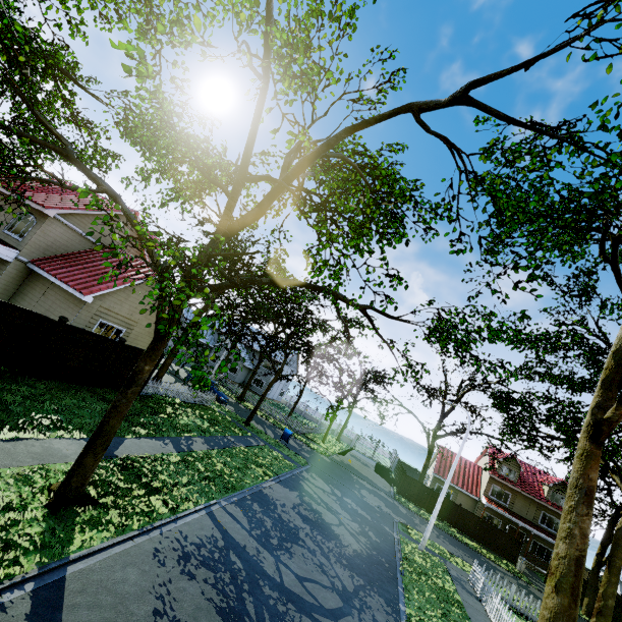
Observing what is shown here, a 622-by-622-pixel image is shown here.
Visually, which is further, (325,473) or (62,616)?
(325,473)

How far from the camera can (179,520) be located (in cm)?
917

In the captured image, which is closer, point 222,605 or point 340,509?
point 222,605

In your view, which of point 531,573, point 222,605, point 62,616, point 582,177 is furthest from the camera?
point 531,573

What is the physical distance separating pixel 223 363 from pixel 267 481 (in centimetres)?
1445

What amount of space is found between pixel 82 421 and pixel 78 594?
6.84 m

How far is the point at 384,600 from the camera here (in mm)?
11036

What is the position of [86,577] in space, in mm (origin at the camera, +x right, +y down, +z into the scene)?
(-4114, 4872, 5933)

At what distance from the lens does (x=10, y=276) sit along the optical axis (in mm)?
17997

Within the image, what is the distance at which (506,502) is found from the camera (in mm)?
35714

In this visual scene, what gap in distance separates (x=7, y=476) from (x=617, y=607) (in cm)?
4403

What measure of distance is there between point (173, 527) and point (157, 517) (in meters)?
0.52

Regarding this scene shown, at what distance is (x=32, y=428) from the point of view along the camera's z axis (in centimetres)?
909

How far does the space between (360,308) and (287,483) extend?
13.2 metres

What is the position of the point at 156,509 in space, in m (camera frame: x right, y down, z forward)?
(-4.26, 5.46, 8.94)

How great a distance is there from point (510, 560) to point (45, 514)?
3837cm

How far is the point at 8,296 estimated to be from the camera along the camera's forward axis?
18.3m

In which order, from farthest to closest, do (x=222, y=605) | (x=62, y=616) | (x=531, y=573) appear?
(x=531, y=573)
(x=222, y=605)
(x=62, y=616)

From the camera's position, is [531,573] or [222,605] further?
[531,573]

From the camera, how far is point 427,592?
43.0 ft

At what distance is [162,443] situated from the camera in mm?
13356

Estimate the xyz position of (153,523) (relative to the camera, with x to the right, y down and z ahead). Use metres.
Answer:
(-4.05, 5.45, 8.32)

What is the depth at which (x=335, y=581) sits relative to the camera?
1045cm
